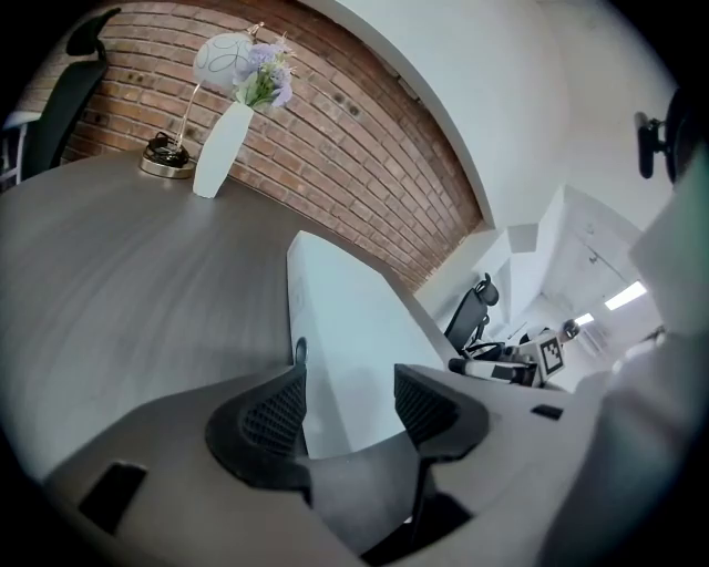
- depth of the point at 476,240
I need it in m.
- 1.017 meters
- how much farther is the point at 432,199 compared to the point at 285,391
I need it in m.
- 0.733 meters
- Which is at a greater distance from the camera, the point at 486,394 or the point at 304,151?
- The point at 304,151
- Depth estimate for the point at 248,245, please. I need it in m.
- 0.266 meters
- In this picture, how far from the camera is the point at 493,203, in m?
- 0.757 meters
